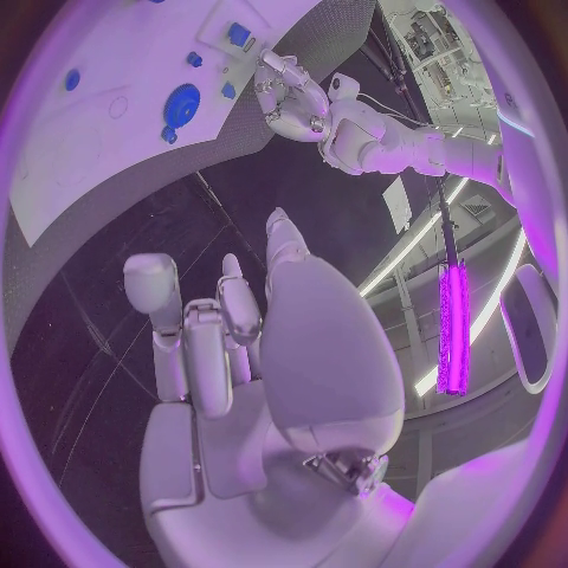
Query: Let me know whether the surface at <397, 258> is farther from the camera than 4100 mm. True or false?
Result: False.
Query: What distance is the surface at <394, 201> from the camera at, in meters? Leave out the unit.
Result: 0.94
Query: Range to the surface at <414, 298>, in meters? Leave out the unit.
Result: 2.26
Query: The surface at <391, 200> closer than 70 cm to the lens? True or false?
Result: False.
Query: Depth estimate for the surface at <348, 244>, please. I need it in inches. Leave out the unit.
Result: 42
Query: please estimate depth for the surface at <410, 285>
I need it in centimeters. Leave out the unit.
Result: 242
